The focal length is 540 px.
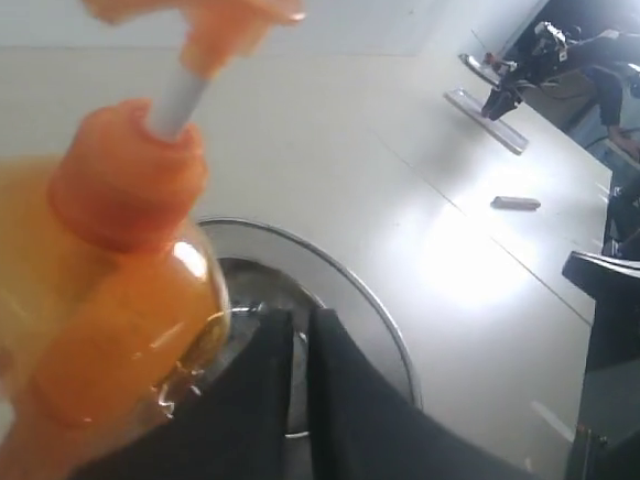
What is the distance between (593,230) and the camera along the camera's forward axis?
120.3 cm

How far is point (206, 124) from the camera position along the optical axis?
2.205 feet

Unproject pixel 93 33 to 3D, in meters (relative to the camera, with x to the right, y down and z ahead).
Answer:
(-0.264, -0.241, 0.624)

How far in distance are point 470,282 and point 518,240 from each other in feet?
0.81

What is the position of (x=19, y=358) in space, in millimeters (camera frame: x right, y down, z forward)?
(-78, 31, 142)

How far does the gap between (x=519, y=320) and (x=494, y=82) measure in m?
1.33

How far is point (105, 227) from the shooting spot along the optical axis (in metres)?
0.14

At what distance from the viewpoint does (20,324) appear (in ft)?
0.46

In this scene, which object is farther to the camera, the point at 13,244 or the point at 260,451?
the point at 13,244

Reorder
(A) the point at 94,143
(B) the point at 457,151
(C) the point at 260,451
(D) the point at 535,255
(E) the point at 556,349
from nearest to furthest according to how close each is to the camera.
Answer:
(C) the point at 260,451 < (A) the point at 94,143 < (E) the point at 556,349 < (D) the point at 535,255 < (B) the point at 457,151

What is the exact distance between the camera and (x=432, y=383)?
52.7cm

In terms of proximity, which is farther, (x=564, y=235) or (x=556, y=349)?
(x=564, y=235)

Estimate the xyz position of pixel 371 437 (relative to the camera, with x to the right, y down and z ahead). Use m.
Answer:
(0.006, 0.024, 0.068)

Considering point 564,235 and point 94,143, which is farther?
point 564,235

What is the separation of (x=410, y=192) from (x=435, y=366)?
1.163 ft

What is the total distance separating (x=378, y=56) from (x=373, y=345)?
3.533ft

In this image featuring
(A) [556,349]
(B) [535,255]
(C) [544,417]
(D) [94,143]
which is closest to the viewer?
(D) [94,143]

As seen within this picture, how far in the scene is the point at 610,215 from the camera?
55.61 inches

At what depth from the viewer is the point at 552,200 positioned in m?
1.21

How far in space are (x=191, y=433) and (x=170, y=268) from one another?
9.6 centimetres

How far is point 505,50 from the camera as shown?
7.375 feet

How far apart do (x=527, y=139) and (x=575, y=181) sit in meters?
0.17

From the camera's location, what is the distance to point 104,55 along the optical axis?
26.20 inches
